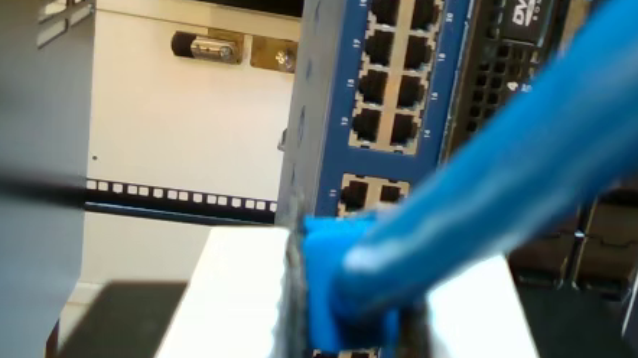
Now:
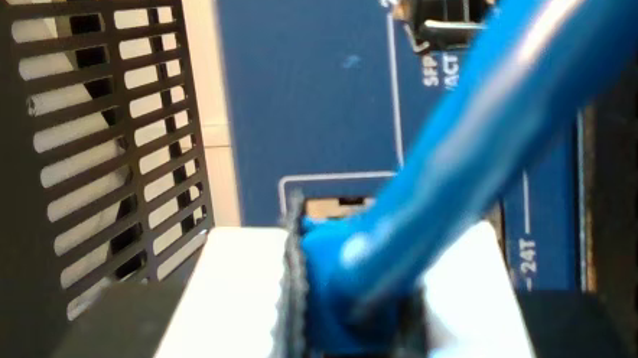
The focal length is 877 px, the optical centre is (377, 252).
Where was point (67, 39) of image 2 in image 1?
out of view
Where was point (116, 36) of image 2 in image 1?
out of view
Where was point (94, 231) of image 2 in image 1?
out of view
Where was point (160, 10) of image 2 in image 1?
out of view
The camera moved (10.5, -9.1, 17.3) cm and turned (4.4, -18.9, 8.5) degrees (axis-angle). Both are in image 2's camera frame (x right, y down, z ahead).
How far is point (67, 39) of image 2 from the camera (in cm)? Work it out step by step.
Same point in image 1: out of view, so can't triangulate
Depth ≈ 37.7 cm
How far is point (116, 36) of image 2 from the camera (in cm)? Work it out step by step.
Same point in image 1: out of view, so can't triangulate
Depth ≈ 42.4 cm
